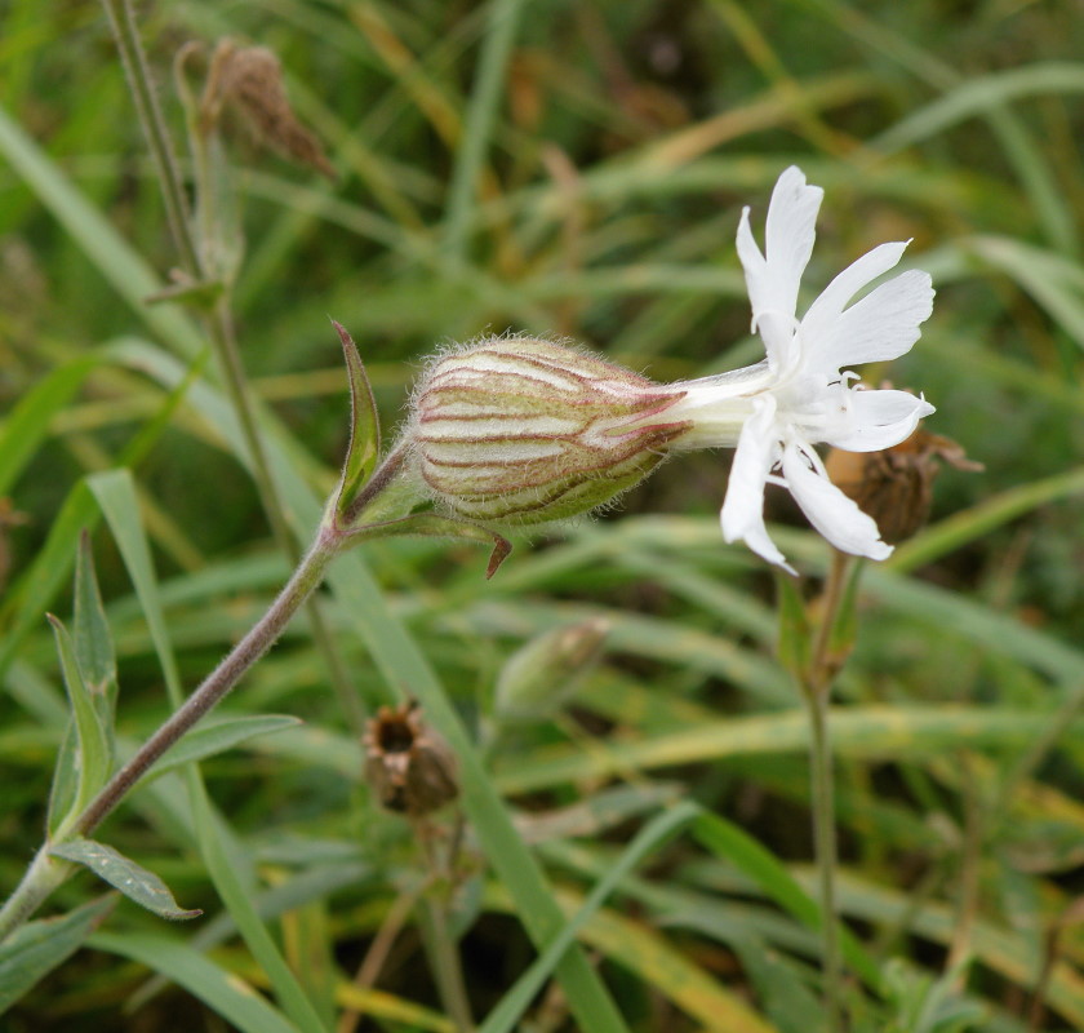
Camera-to-lance-shaped leaf @ (84, 722) range?
A) 23.0 cm
B) 13.7 cm
B
What's the range from the camera to the white flower?
A) 12.7 cm
B) 6.2 cm
A
Is the striped calyx less than 30 cm out from the lens?
A) Yes
B) No
A
I wonder if the thin green stem @ (822, 780) is further away from the camera than the white petal @ (752, 484).
A) Yes
B) No
A
Work out how far the dried seed capsule @ (897, 480) is from the camera's viewpoint.
A) 16.1 cm
B) 28.5 cm
A
